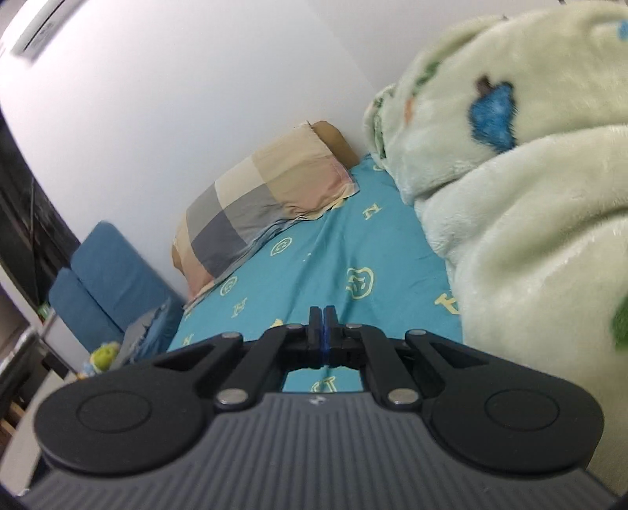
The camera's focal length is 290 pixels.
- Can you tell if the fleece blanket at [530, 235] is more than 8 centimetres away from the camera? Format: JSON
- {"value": true}
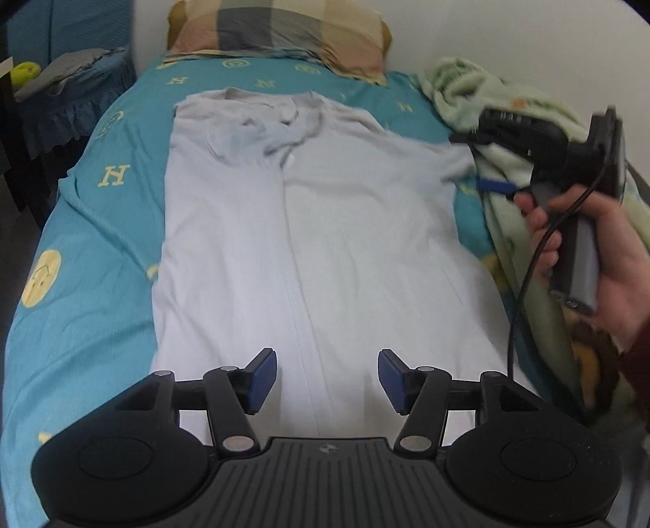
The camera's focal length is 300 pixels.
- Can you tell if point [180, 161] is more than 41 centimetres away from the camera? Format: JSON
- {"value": false}
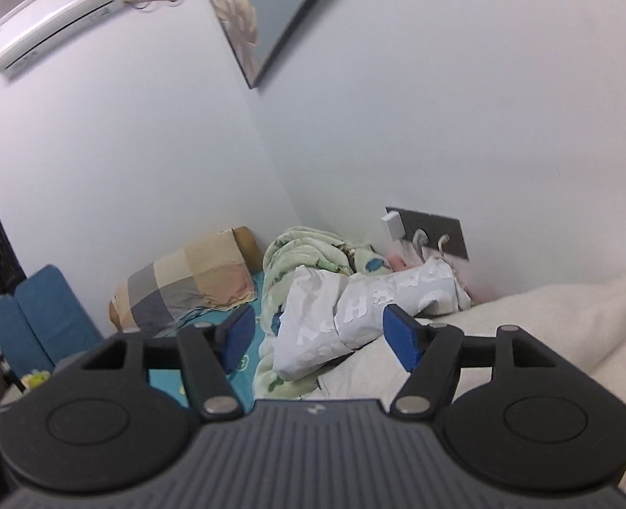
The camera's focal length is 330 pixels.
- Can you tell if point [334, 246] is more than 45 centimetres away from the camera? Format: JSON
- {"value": true}
